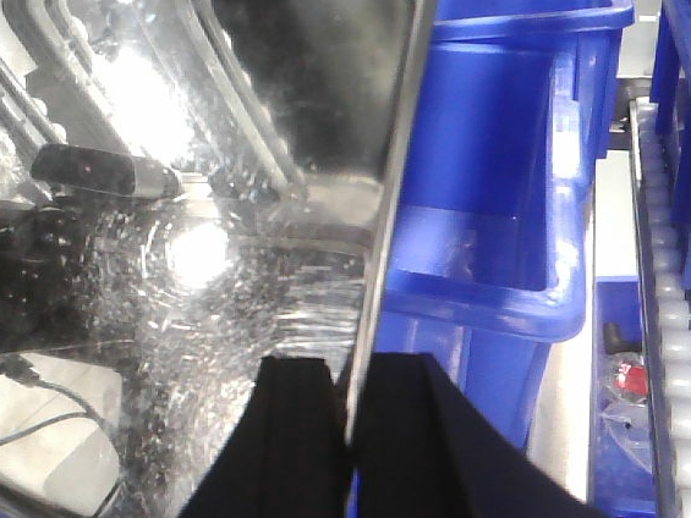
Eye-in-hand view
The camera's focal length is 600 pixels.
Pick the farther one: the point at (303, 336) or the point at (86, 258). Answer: the point at (86, 258)
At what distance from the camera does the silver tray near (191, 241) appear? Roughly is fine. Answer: approximately 9 in
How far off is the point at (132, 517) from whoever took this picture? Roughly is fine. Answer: approximately 8 in
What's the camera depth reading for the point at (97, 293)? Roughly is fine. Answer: approximately 9 in
